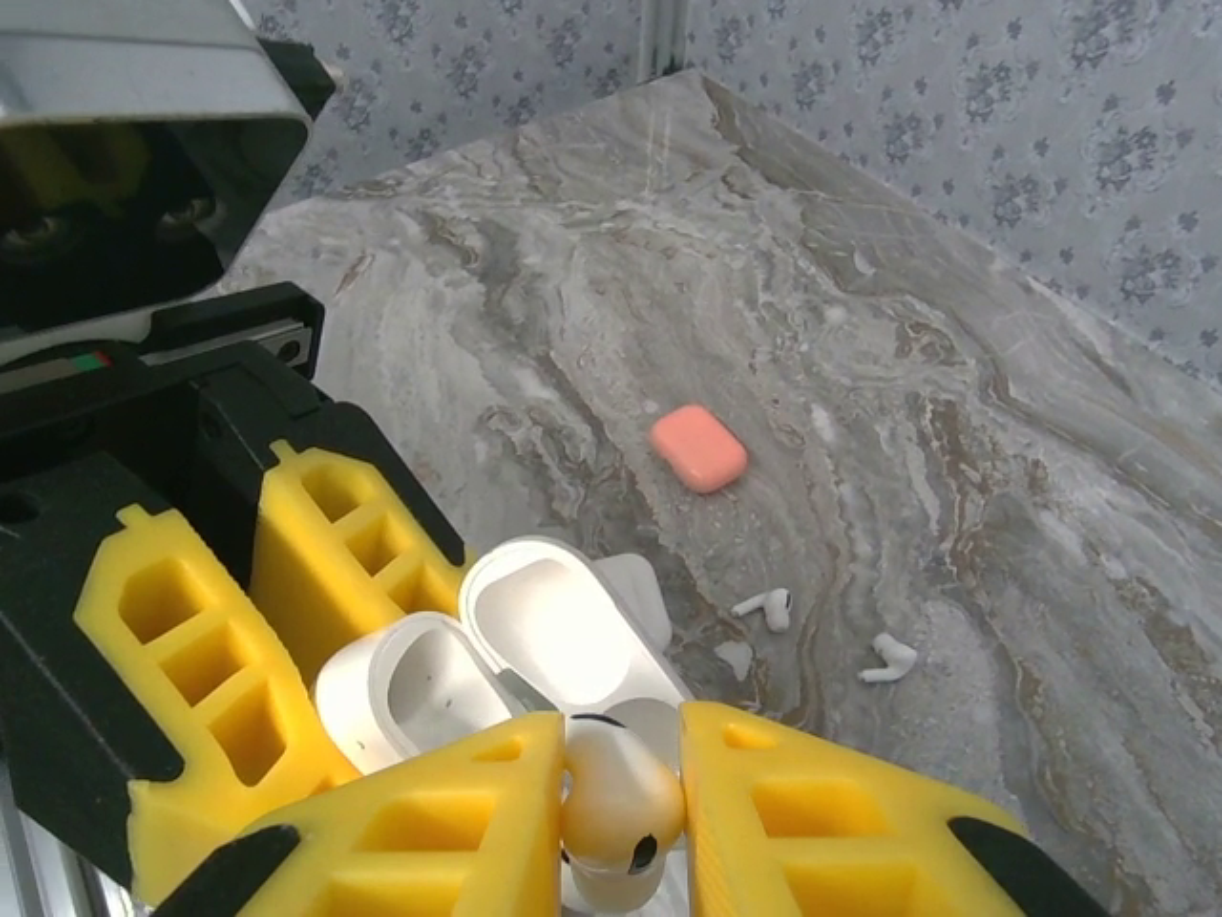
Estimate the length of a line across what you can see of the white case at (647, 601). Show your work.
Actual size ≈ 5.2 cm
Edge pixels: (614, 556), (672, 635)
Size in the image = √((672 - 614)² + (635 - 556)²) = 98 px
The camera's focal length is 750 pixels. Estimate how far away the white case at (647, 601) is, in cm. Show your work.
Distance from the camera = focal length × actual size / size in the image = 750 × 5.2 / 98 = 39.8 cm
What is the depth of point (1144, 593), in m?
0.423
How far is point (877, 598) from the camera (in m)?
0.417
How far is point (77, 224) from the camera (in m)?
0.083
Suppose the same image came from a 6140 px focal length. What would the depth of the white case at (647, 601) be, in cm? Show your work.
Distance from the camera = focal length × actual size / size in the image = 6140 × 5.2 / 98 = 325.8 cm
